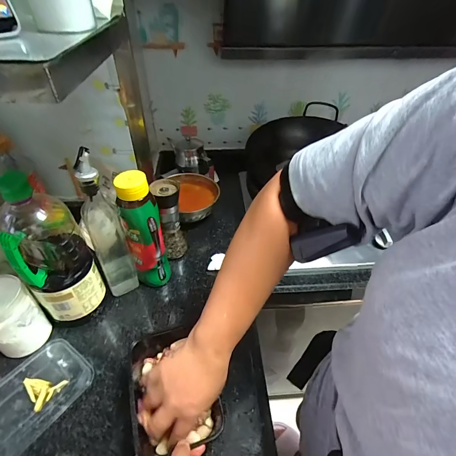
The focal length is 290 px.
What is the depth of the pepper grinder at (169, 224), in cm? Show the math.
Edges: (161, 178), (181, 257)
Actual size ≈ 17.7 cm
Size in the image = √((181 - 161)² + (257 - 178)²) = 81 px
Distance from the camera = focal length · actual size / size in the image = 290 · 17.7 / 81 = 63.4 cm
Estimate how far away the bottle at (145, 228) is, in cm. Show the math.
Edges: (128, 169), (159, 286)
Actual size ≈ 22.9 cm
Size in the image = √((159 - 128)² + (286 - 169)²) = 121 px
Distance from the camera = focal length · actual size / size in the image = 290 · 22.9 / 121 = 54.9 cm
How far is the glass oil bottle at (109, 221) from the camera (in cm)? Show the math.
Edges: (78, 149), (129, 292)
Actual size ≈ 27.1 cm
Size in the image = √((129 - 78)² + (292 - 149)²) = 152 px
Distance from the camera = focal length · actual size / size in the image = 290 · 27.1 / 152 = 51.7 cm
